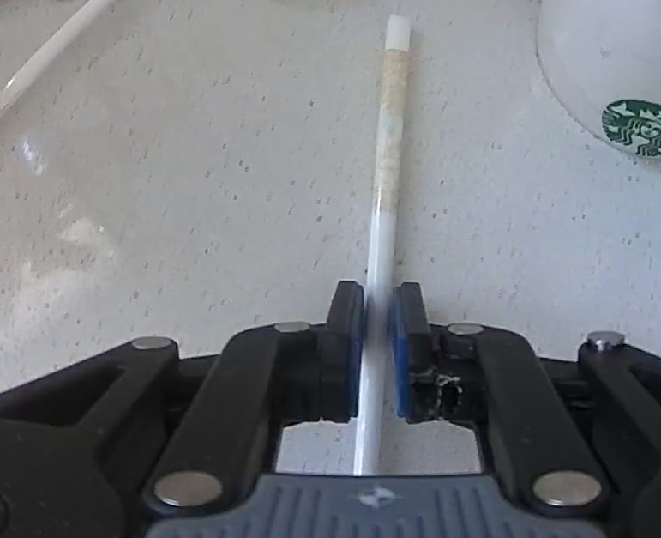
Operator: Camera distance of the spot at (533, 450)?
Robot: 7.2 cm
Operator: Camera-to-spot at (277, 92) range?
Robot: 20.0 cm
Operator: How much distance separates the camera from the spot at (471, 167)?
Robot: 19.4 cm
